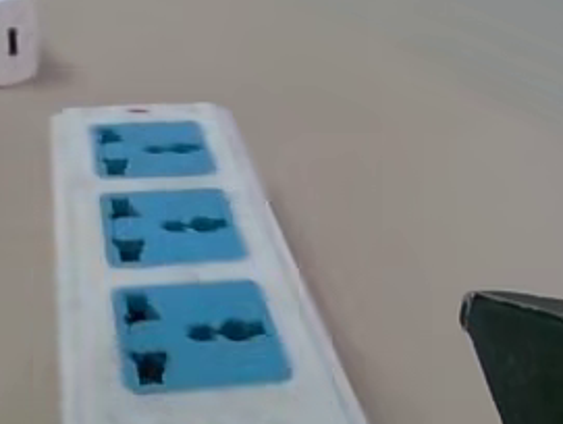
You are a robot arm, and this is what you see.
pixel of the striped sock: Not in frame.
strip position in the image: [198, 337]
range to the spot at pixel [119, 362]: 16.3cm.
